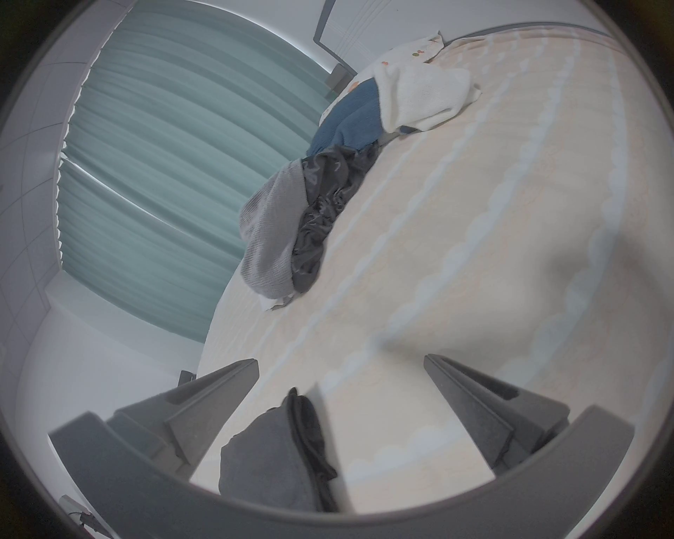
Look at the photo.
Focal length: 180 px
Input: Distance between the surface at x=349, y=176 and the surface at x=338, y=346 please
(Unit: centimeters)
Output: 24.8 cm
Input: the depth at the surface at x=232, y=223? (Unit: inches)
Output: 55.4 in
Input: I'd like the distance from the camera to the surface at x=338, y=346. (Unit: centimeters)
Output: 16.1 cm
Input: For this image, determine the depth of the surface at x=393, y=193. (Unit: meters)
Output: 0.199 m
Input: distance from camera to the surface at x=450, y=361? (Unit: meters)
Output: 0.071 m
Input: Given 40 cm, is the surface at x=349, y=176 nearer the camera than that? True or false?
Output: true
